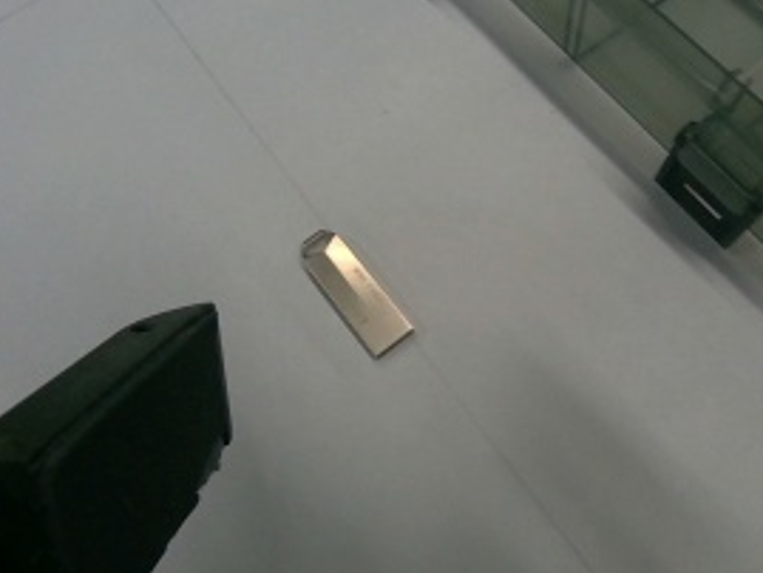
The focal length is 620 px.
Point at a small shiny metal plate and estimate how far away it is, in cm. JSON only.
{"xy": [375, 321], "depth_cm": 16.3}
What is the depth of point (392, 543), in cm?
14.7
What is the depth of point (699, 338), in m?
0.16
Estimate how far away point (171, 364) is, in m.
0.08
